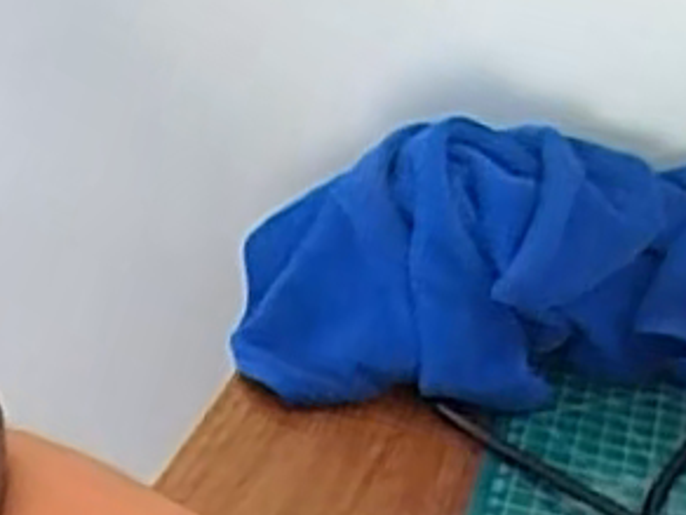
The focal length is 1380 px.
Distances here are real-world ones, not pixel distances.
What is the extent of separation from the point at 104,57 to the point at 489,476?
27.2 cm

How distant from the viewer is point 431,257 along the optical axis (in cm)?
57.3

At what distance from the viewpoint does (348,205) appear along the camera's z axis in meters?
0.599

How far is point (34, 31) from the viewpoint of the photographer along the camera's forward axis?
0.665 metres

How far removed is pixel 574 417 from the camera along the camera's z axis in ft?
1.869

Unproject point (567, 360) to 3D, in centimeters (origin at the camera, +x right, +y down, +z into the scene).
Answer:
(9.7, 4.5, 59.6)

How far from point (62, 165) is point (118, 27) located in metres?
0.117

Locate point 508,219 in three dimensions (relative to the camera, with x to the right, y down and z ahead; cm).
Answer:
(6.8, -1.5, 57.1)

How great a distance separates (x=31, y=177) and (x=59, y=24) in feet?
0.371

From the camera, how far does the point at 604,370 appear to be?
0.596 m

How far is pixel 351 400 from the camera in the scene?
22.62 inches

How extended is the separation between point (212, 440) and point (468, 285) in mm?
121

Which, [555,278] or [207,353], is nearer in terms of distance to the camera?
[555,278]

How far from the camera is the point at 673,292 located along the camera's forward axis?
0.568m

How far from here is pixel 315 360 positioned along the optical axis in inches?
23.00

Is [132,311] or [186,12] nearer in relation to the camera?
[186,12]

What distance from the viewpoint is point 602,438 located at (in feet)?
1.849

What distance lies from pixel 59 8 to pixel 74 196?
0.395 feet

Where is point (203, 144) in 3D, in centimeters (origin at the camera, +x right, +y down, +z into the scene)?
(-6.6, -5.3, 65.1)

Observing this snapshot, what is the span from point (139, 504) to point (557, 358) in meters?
0.249

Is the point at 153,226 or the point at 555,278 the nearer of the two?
the point at 555,278
